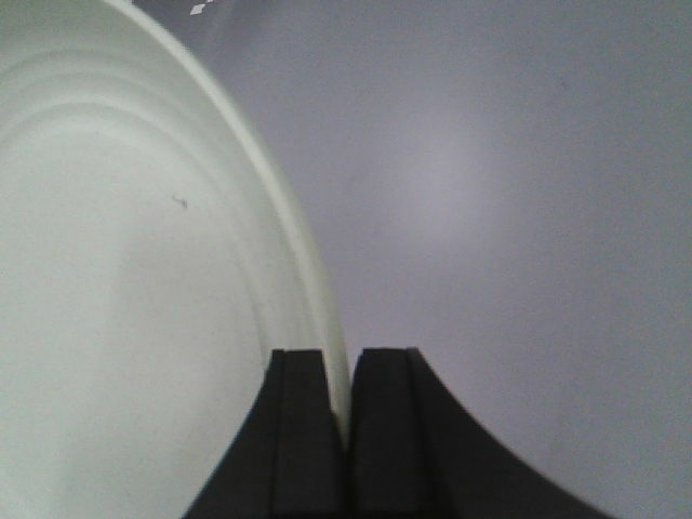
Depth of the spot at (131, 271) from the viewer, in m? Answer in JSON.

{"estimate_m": 0.154}

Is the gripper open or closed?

The gripper is slightly open, with a narrow gap between its fingers.

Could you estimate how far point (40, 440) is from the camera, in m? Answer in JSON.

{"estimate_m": 0.165}

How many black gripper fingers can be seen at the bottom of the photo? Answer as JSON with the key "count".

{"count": 2}

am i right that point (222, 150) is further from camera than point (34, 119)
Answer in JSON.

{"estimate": false}

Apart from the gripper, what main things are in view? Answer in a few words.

a pale round plate, a grey surface

